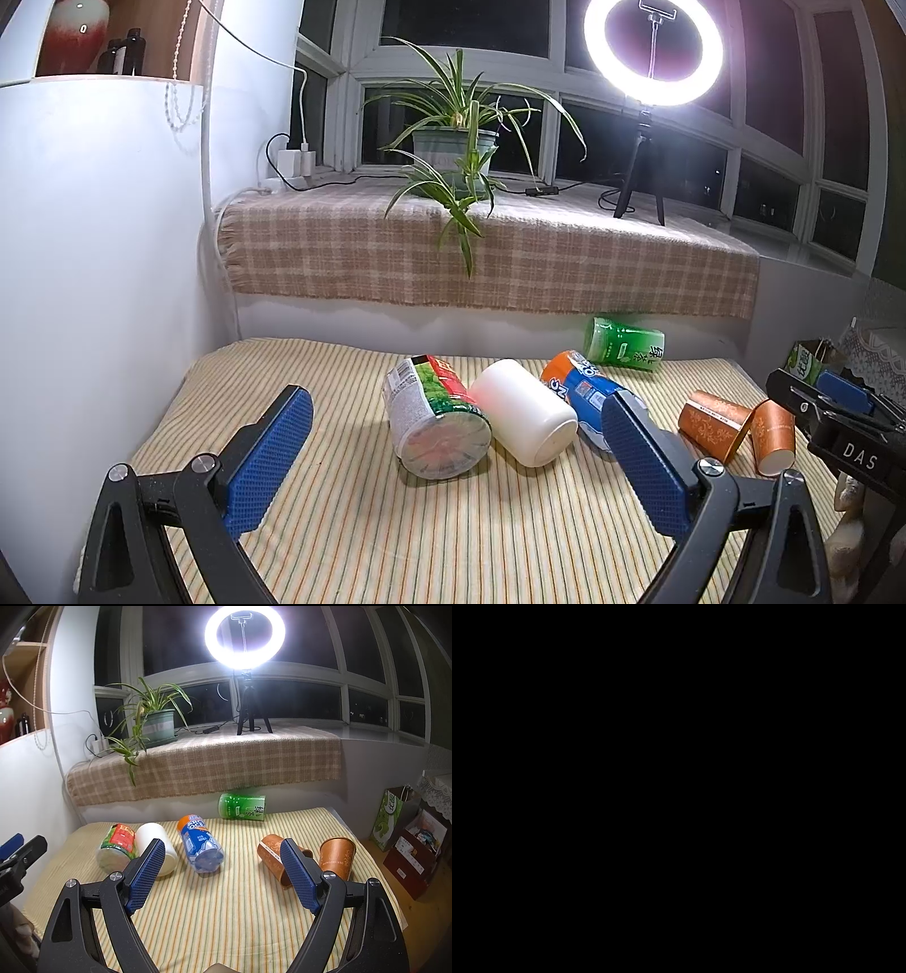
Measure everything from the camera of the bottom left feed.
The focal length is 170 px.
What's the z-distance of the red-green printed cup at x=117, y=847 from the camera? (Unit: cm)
approximately 26.8 cm

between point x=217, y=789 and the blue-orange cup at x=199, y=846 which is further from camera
point x=217, y=789

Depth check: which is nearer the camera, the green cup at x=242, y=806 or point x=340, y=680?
the green cup at x=242, y=806

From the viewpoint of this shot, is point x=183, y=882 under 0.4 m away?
yes

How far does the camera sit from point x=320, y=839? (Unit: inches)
approximately 13.1 in

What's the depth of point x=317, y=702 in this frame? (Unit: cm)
approximately 105.2 cm

